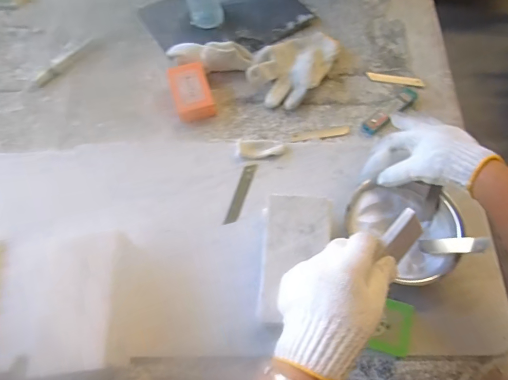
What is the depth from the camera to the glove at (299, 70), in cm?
63.9
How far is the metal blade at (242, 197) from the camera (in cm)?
53.4
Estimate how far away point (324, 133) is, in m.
0.59
